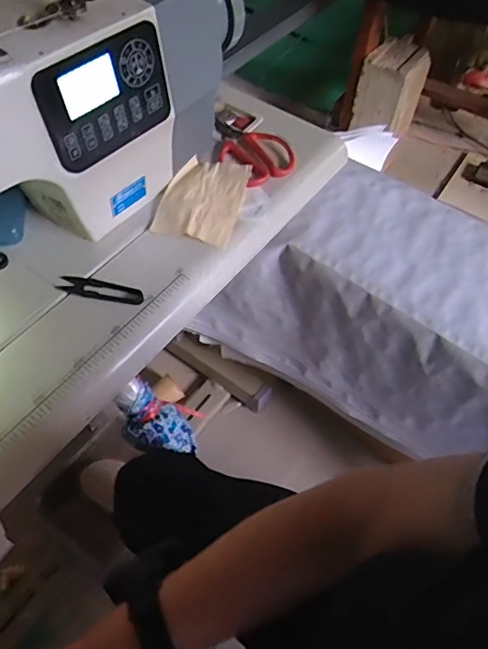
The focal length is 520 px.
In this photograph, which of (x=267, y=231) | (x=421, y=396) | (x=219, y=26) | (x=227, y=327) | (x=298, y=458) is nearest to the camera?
(x=219, y=26)

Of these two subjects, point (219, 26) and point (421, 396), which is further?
point (421, 396)

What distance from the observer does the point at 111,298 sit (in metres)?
0.577

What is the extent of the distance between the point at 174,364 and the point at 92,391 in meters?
0.856

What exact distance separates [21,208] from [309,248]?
479 millimetres

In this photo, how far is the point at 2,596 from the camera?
3.475ft

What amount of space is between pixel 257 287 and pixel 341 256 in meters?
0.184

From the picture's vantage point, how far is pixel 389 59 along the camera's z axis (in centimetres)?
152.6

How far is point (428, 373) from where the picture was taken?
85.6 centimetres

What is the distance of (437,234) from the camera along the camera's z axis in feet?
3.009

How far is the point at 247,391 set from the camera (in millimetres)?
1283

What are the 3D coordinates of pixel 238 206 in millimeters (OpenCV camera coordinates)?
(-8, -152, 662)

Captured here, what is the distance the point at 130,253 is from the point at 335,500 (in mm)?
373

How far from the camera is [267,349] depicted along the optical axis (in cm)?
107.1

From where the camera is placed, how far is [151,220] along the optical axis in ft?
2.115

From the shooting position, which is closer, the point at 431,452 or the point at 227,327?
the point at 431,452

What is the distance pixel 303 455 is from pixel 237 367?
0.263 meters

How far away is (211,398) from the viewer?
1.344 meters

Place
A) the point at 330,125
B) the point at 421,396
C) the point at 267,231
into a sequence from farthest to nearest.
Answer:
1. the point at 330,125
2. the point at 421,396
3. the point at 267,231

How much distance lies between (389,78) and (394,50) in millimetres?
101

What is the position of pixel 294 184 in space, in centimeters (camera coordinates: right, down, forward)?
(6.8, -19.1, 70.2)

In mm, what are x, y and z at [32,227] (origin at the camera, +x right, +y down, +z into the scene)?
(-256, -118, 628)

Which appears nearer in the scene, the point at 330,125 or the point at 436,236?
the point at 436,236
